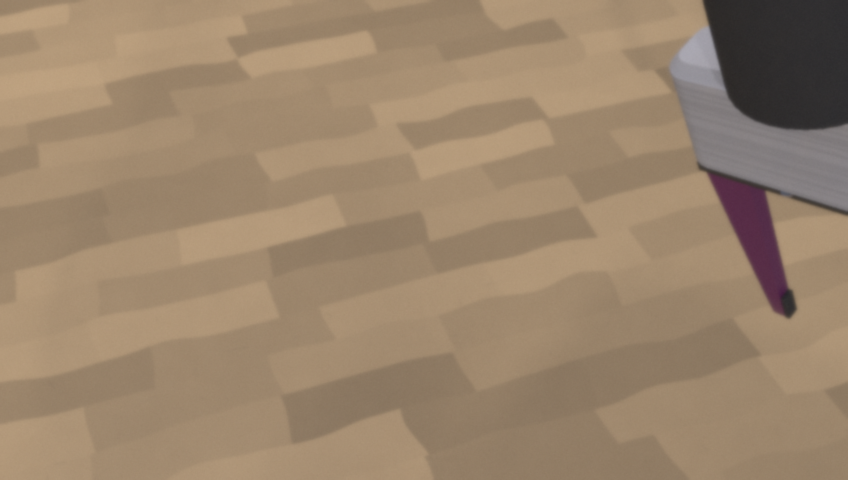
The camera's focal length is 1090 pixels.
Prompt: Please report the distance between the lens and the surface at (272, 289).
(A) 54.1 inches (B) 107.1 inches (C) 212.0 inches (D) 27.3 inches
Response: D

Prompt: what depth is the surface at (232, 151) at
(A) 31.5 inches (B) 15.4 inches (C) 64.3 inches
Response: A

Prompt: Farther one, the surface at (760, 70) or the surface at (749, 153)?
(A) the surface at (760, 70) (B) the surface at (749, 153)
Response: B

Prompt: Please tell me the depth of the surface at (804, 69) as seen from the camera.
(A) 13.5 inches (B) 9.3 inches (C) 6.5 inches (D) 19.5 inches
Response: A

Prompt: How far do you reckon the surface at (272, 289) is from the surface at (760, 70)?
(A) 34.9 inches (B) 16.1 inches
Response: B

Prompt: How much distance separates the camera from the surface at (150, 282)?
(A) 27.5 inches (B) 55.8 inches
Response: A

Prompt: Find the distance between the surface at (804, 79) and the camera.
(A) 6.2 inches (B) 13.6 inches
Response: B

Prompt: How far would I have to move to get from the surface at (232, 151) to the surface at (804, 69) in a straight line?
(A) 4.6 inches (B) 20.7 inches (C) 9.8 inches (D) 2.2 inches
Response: B

